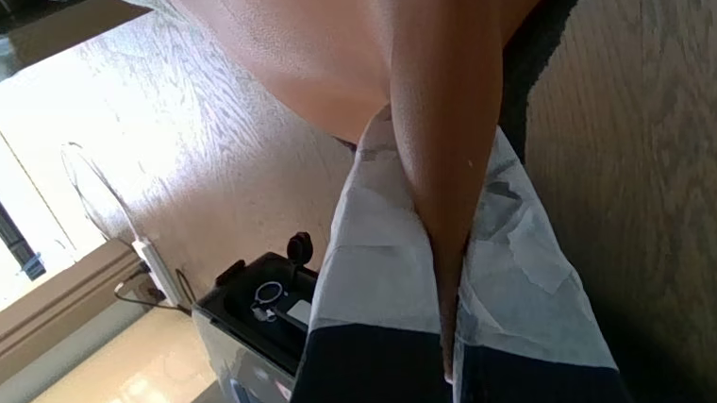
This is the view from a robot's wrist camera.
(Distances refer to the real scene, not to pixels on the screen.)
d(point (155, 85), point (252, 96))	33.5 cm
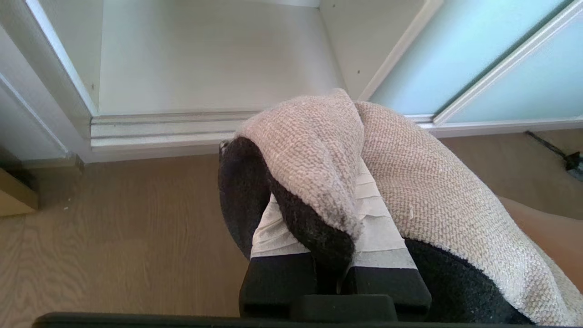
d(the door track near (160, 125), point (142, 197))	18.9 cm
